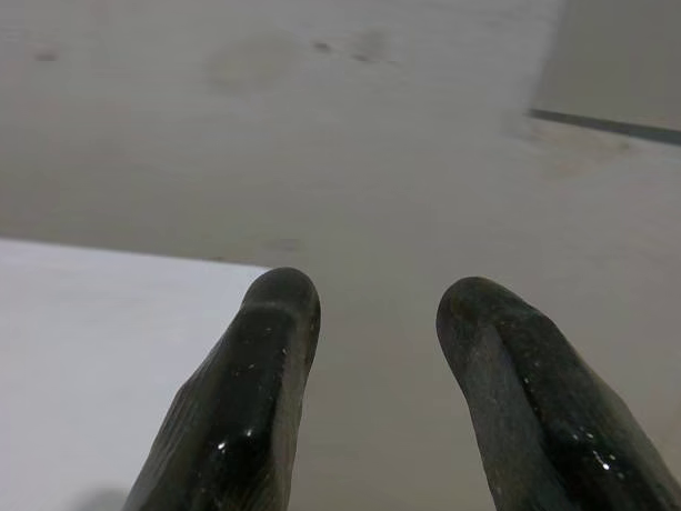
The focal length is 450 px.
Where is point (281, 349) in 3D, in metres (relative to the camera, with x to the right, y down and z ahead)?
(-0.009, 0.014, 0.067)

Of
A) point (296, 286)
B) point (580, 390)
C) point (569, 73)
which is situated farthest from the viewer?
point (569, 73)

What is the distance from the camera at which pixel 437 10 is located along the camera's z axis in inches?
14.97

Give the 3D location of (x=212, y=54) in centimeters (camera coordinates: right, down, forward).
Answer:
(-11.7, -18.5, 41.6)

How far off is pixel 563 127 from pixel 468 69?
0.341ft

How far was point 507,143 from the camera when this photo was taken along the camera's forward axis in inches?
16.48

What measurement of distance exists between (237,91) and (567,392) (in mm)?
425

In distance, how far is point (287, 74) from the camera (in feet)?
1.362

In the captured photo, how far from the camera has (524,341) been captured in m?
0.069

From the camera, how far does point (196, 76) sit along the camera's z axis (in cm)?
42.5

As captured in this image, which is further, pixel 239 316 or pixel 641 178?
pixel 641 178

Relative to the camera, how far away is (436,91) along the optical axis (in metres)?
0.406

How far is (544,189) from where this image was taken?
17.02 inches

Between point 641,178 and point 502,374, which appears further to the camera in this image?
point 641,178

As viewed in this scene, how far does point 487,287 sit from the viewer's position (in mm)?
91

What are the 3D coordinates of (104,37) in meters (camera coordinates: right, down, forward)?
(-0.218, -0.202, 0.418)

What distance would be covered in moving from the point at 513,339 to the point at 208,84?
425 mm

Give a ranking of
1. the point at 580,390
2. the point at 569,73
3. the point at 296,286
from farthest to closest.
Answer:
the point at 569,73, the point at 296,286, the point at 580,390

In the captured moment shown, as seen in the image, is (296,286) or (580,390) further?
(296,286)

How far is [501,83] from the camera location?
0.398 m

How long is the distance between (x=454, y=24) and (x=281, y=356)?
39.8 cm

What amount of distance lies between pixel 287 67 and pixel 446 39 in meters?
0.144

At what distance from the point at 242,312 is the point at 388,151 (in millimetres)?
378
